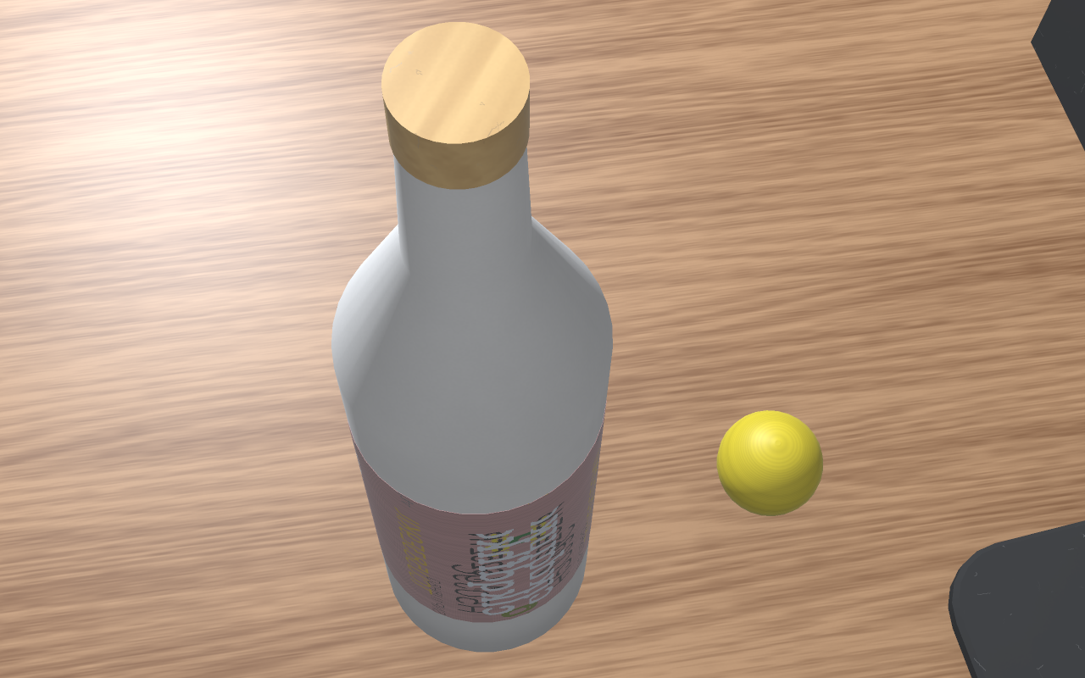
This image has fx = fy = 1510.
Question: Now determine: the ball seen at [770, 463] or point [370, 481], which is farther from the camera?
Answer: the ball seen at [770, 463]

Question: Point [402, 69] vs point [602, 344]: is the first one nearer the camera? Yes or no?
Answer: yes

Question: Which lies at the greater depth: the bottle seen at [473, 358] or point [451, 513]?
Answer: point [451, 513]

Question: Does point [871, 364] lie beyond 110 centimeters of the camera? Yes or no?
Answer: no

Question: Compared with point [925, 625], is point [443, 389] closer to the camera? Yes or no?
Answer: yes

